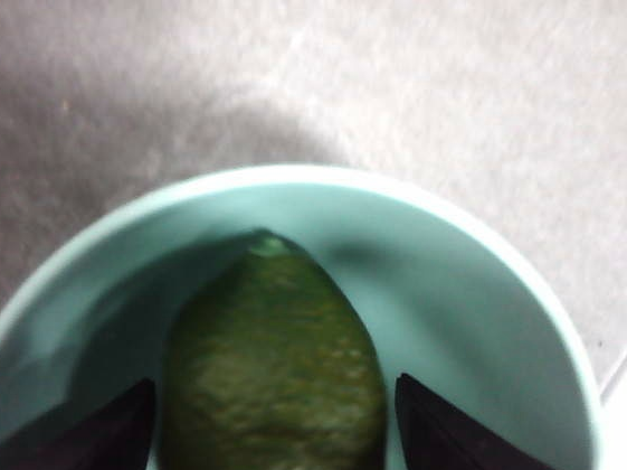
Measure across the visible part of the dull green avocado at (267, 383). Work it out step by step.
Physical size ≈ 4.5 cm
Edge pixels: (162, 383), (382, 383)
Size in the image = 382 - 162 = 220 px
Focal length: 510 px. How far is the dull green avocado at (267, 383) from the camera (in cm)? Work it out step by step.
Distance from the camera = focal length * physical size / size in the image = 510 * 4.5 / 220 = 10.4 cm
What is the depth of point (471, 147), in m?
0.153
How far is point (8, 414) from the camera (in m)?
0.094
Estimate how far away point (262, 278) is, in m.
0.108
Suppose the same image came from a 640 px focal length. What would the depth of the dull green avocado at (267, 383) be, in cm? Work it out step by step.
Distance from the camera = focal length * physical size / size in the image = 640 * 4.5 / 220 = 13.1 cm
